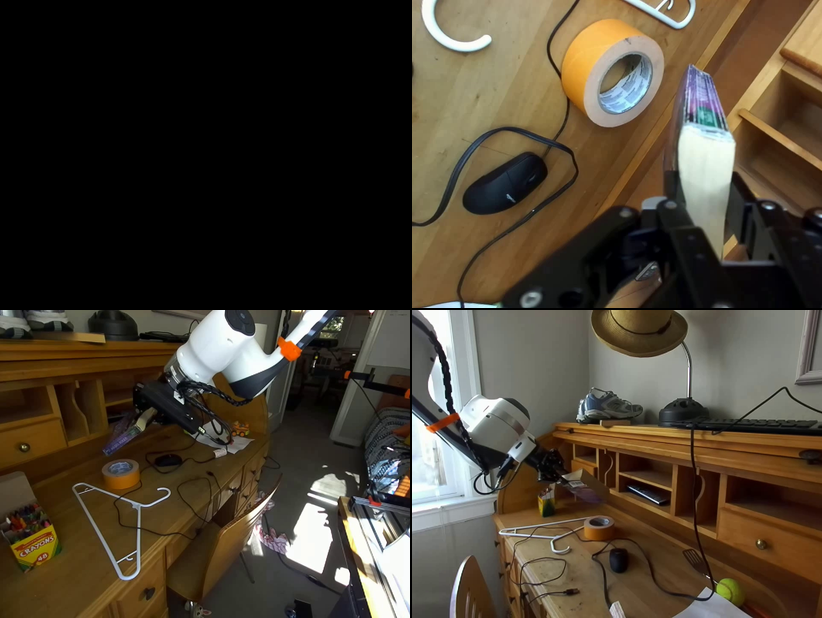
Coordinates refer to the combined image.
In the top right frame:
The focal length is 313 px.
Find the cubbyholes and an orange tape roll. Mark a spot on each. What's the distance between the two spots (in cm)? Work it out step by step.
Cubbyholes: at (813, 160), depth: about 33.1 cm
Orange tape roll: at (595, 60), depth: about 32.2 cm
Difference in the image plane: about 25.0 cm
Depth difference = 33.1 - 32.2 = 0.9 cm
Straight-line distance = sqrt(difference in the image plane^2 + depth difference^2) = sqrt(25.0^2 + 0.9^2) = 25.0 cm
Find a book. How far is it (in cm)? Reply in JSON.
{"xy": [706, 158], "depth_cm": 16.5}
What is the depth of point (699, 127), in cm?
17.0
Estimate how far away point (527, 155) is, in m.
0.39
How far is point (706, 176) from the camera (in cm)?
16.6
